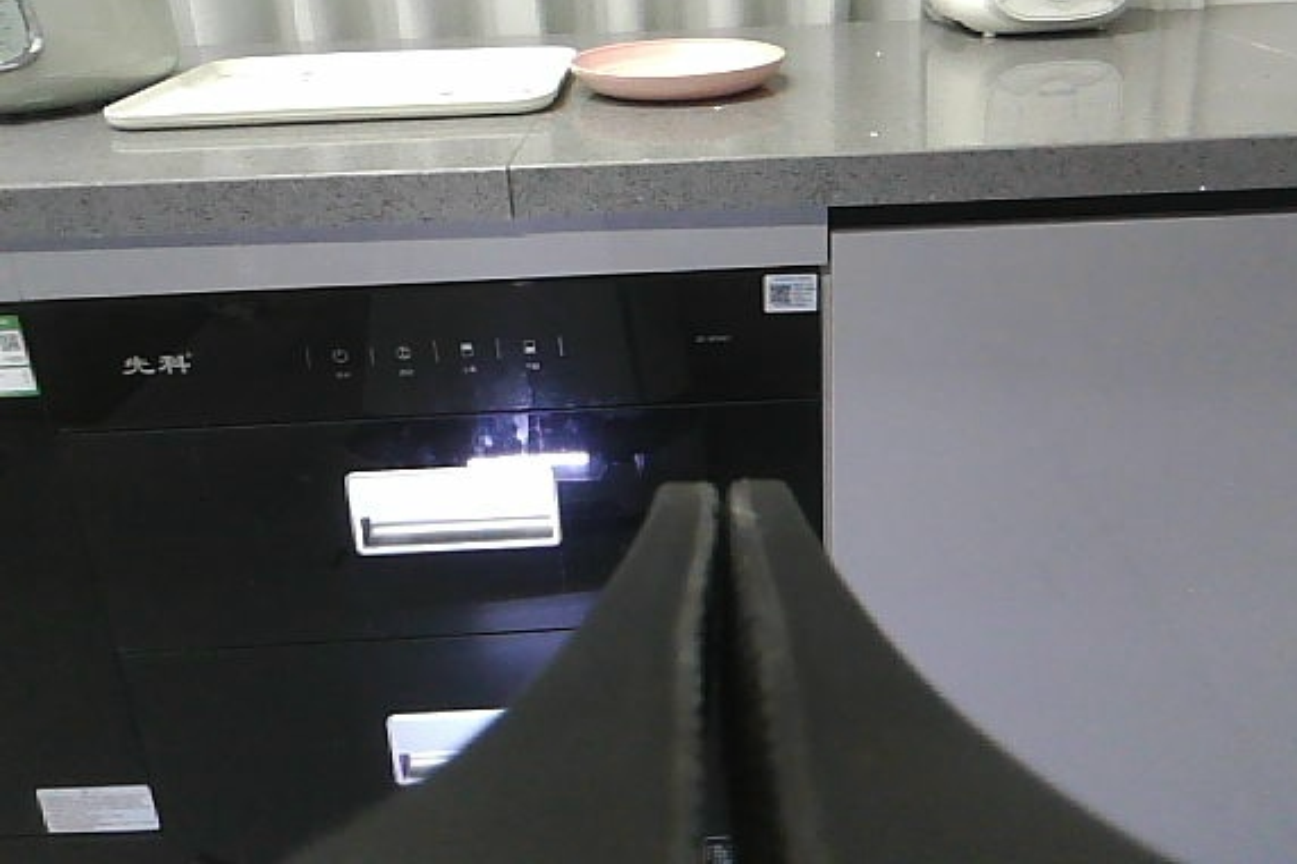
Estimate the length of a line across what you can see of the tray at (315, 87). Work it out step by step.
Physical size: about 37.9 cm
Edge pixels: (129, 95), (566, 77)
Apparent size = sqrt((566 - 129)^2 + (95 - 77)^2) = 437 px
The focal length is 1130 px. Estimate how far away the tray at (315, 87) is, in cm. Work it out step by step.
Distance from the camera = focal length * physical size / apparent size = 1130 * 37.9 / 437 = 98.0 cm
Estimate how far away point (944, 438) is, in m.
0.880
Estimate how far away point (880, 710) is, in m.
0.076
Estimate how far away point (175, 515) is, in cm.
89.4
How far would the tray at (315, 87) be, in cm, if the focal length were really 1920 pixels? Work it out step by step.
Distance from the camera = focal length * physical size / apparent size = 1920 * 37.9 / 437 = 166.5 cm
